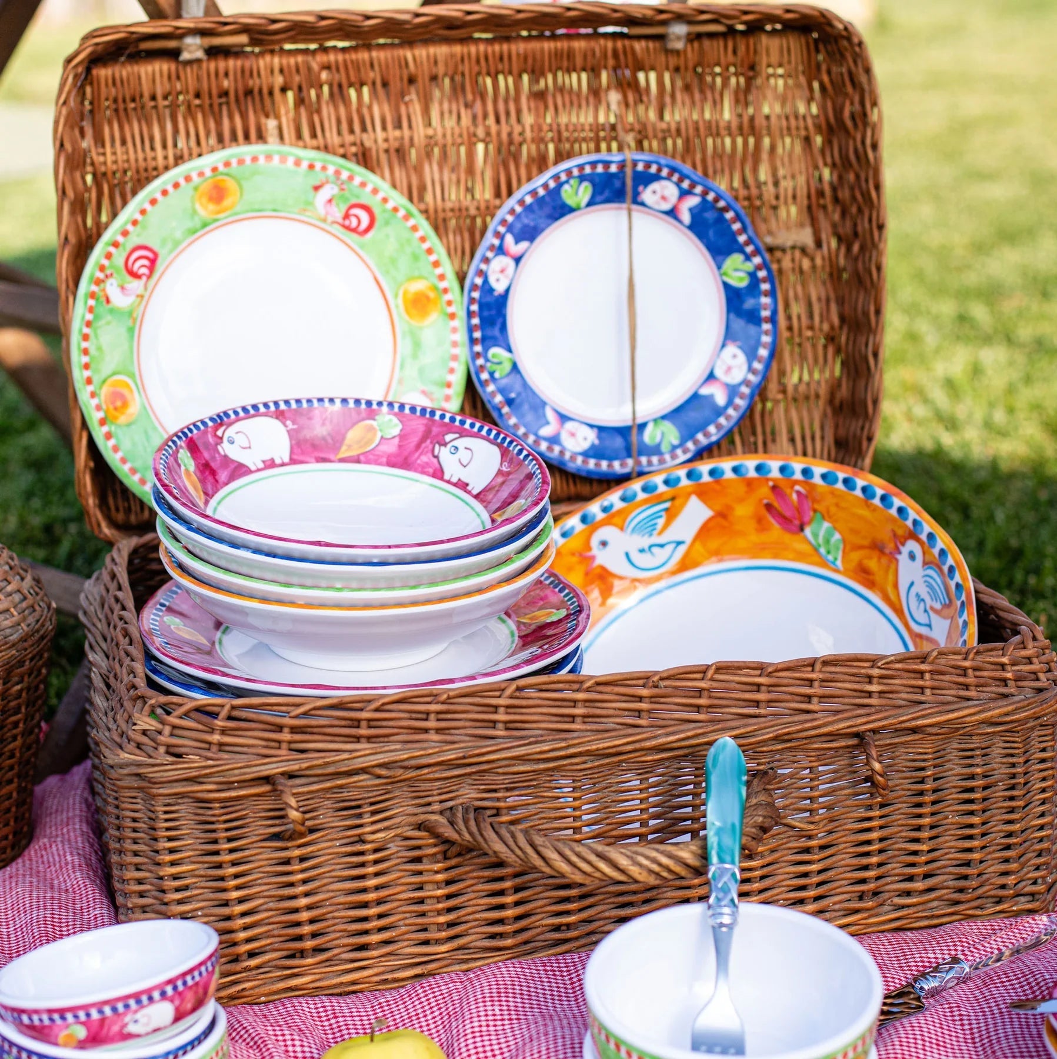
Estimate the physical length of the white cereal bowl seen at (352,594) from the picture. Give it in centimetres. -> Approx. 20.2 centimeters.
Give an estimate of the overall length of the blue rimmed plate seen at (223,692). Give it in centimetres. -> Approx. 23.9 centimeters.
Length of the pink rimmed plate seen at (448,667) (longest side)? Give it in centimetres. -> Approx. 24.9 centimeters.
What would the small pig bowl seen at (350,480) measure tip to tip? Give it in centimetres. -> Approx. 23.9 centimeters.
